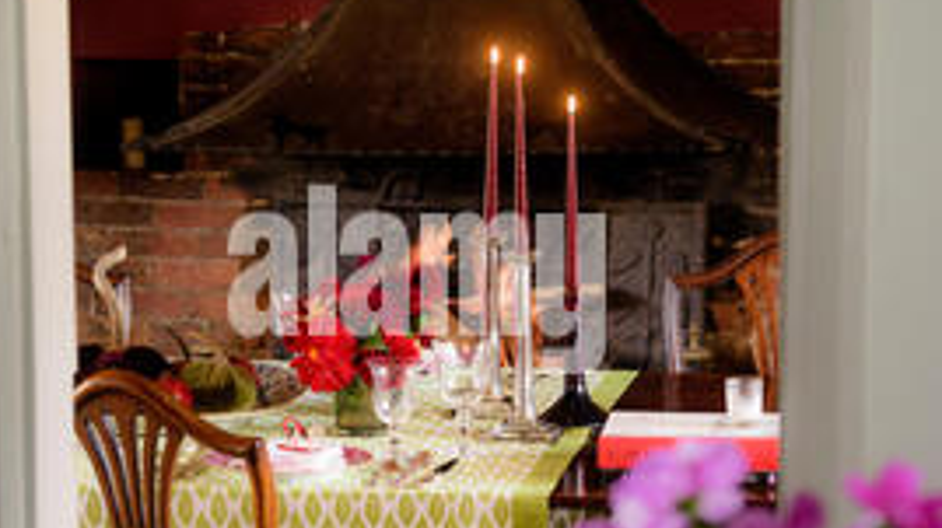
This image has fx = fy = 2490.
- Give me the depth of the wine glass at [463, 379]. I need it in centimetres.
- The wine glass at [463, 379] sits about 401.0 cm away.
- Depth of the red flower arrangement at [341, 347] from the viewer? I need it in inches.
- 159.6 in from the camera.
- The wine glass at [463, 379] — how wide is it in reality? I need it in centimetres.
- Somewhere near 7.9 cm.
